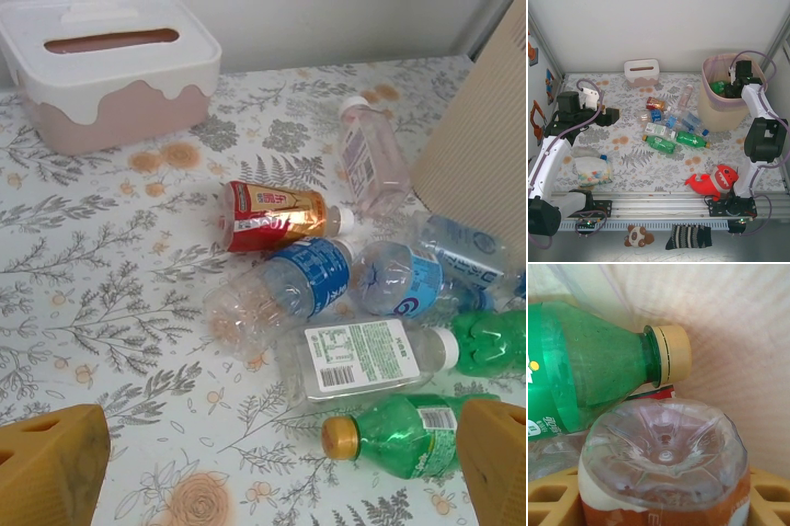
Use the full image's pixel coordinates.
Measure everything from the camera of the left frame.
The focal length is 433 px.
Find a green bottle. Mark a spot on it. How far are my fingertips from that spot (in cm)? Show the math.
Where the fingertips would meet: at (282, 424), depth ≈ 9.3 cm
Green bottle: at (415, 433), depth ≈ 31.0 cm
Forward = object depth − fingertip depth = 31.0 − 9.3 = 21.7 cm
Right of the fingertips ≈ 10.1 cm
Down from the fingertips ≈ 8.8 cm
Distance = √(forward² + right² + down²) = √(21.7² + 10.1² + 8.8²) = 25.5 cm
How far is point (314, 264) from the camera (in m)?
0.362
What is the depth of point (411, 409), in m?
0.321
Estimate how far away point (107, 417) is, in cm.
31.6
